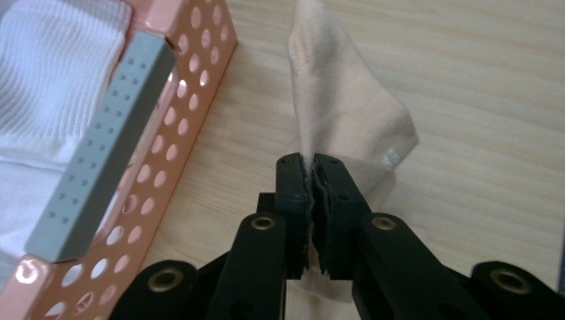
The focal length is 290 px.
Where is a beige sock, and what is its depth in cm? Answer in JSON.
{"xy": [347, 114], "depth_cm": 13.1}
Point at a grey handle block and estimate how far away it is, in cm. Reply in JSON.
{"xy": [93, 154], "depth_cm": 9.0}
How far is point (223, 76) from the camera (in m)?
0.186
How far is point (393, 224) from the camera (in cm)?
7.1
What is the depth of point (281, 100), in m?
0.178
